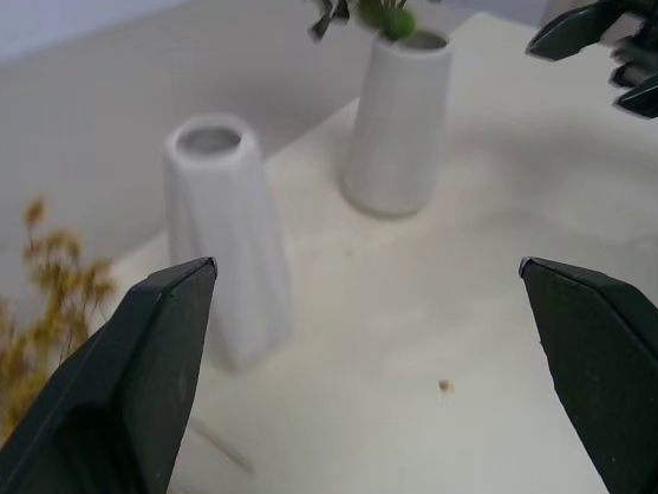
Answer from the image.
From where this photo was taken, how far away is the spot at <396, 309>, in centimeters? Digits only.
33
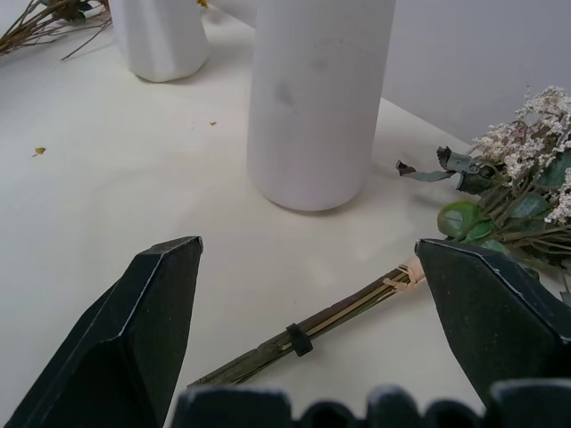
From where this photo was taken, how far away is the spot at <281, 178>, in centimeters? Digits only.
22
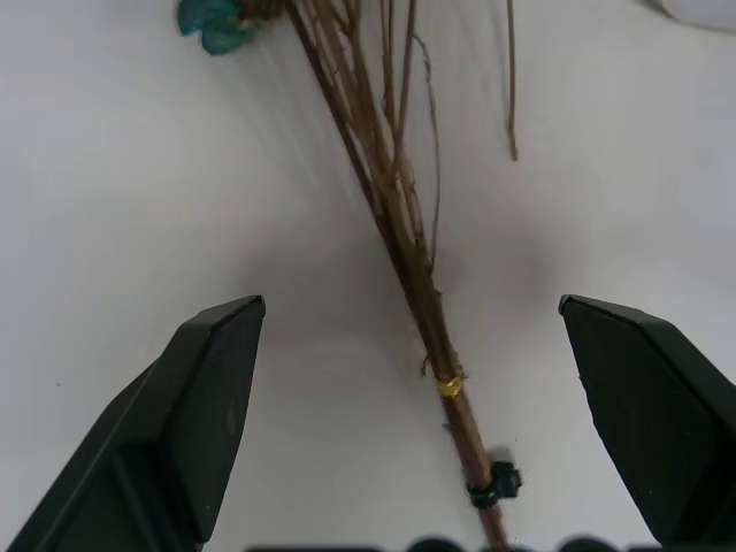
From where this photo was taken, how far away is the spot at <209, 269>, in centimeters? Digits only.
12
